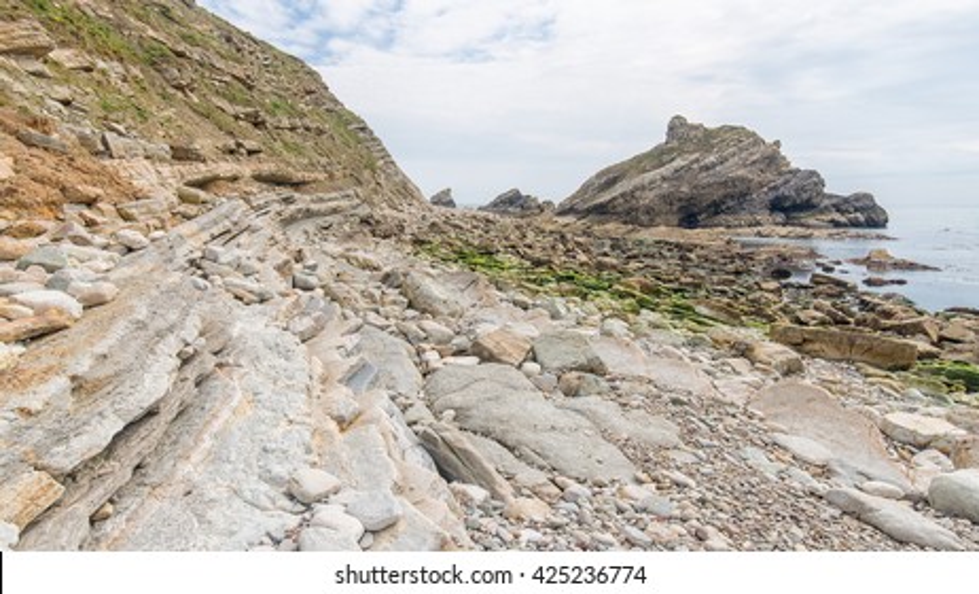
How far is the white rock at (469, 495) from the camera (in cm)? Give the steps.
Edges: (449, 486), (489, 497)
True size ≈ 39.4 cm
Apparent size = √((489 - 449)² + (497 - 486)²) = 41 px
Focal length ≈ 580 px
Depth = focal length · true size / apparent size = 580 · 39.4 / 41 = 557.4 cm
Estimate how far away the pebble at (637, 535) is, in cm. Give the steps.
Edges: (623, 526), (651, 546)
True size ≈ 29.8 cm
Apparent size = √((651 - 623)² + (546 - 526)²) = 34 px
Depth = focal length · true size / apparent size = 580 · 29.8 / 34 = 508.4 cm
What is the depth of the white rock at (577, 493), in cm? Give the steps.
Edges: (563, 494), (591, 494)
True size ≈ 28.0 cm
Apparent size = 591 - 563 = 28 px
Depth = focal length · true size / apparent size = 580 · 28.0 / 28 = 580.0 cm
